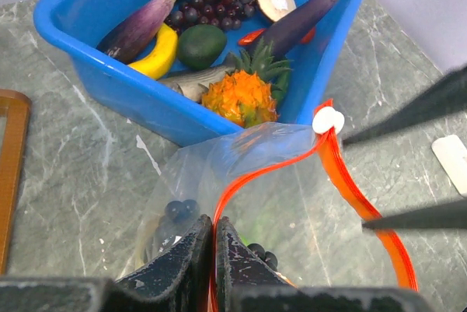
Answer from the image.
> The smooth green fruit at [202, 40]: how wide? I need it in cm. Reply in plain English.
Measured across, the smooth green fruit at [202, 40] comes to 5.8 cm.
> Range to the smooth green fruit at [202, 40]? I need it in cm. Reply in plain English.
The smooth green fruit at [202, 40] sits 46.7 cm from the camera.
